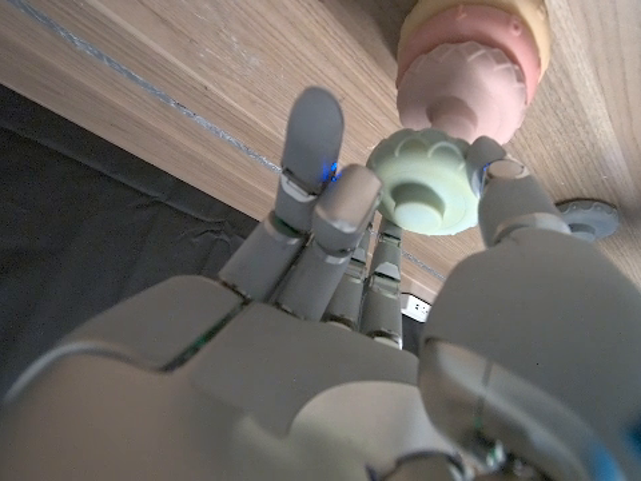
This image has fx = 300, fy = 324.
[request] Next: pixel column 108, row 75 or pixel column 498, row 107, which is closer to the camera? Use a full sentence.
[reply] Measured from the camera, the closer of pixel column 108, row 75 and pixel column 498, row 107 is pixel column 498, row 107.
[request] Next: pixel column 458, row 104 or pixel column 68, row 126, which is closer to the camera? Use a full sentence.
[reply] Measured from the camera, the closer of pixel column 458, row 104 and pixel column 68, row 126 is pixel column 458, row 104.
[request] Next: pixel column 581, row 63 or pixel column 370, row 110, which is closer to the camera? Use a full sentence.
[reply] Measured from the camera, the closer of pixel column 581, row 63 and pixel column 370, row 110 is pixel column 581, row 63.
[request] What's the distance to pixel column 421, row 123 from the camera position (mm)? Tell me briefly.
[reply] Pixel column 421, row 123 lies at roughly 171mm from the camera.
